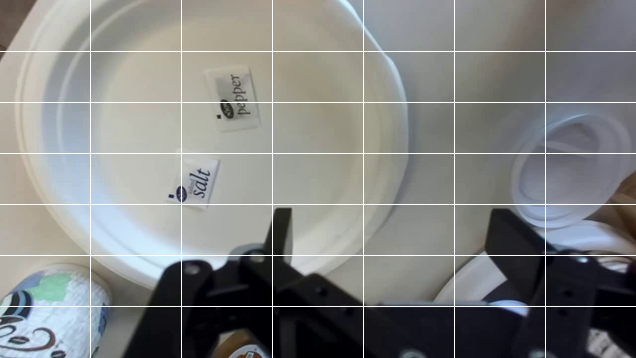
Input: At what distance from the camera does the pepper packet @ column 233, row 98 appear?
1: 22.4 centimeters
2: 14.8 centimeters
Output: 1
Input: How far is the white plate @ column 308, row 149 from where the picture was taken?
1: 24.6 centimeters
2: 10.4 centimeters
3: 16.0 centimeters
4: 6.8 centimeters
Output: 1
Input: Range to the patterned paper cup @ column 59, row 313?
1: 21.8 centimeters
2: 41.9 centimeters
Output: 1
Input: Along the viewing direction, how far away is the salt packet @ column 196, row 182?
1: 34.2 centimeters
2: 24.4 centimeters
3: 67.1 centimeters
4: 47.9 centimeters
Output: 2
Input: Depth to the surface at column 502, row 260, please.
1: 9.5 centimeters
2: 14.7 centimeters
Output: 2
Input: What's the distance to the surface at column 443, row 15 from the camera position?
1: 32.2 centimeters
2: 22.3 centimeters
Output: 2
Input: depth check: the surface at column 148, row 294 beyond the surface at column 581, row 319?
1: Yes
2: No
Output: 1
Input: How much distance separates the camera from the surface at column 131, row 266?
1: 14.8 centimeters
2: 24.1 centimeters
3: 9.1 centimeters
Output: 2
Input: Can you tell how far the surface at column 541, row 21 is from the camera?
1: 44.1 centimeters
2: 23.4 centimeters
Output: 2
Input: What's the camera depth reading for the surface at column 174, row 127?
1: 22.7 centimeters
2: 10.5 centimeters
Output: 1
